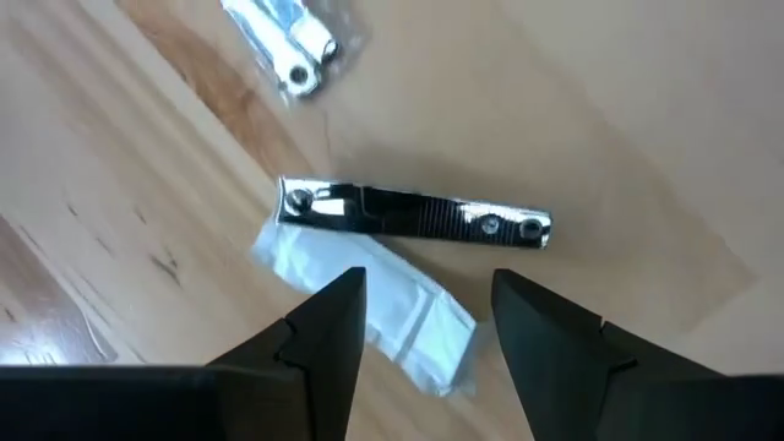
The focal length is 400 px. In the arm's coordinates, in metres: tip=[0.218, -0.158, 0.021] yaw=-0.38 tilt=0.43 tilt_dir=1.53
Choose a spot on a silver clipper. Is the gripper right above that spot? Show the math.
Silver clipper: at (418, 213)
Where the gripper would land: (434, 288)
Error right in the image: about -0.004 m
Error up in the image: about 0.022 m
Image right, in the arm's axes = (cos(yaw), sin(yaw)) = (cos(-0.38), sin(-0.38)) = (0.929, -0.371)
Image up, in the arm's axes = (-sin(yaw), cos(yaw)) = (0.371, 0.929)
Move = error right * image right + error up * image up = -0.004 * (0.929, -0.371) + 0.022 * (0.371, 0.929) = (0.004, 0.022) m
New position = tip + move = (0.218, -0.158) + (0.004, 0.022) = (0.222, -0.136) m
Length of the move = sqrt(0.004^2 + 0.022^2) = 0.022 m
Lined up (within 0.02 m)? 0.022 >= 0.02, so no
